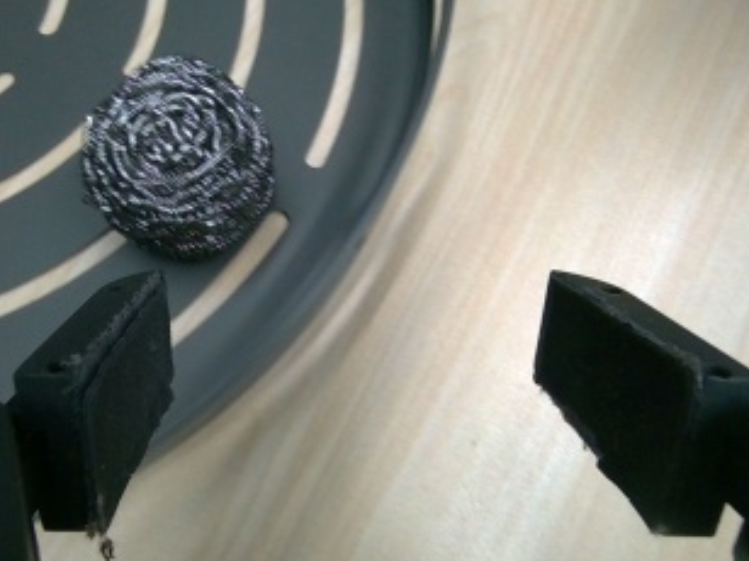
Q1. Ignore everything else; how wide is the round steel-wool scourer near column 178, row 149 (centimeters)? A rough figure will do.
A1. ~6 cm

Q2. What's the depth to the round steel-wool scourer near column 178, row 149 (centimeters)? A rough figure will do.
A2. ~15 cm

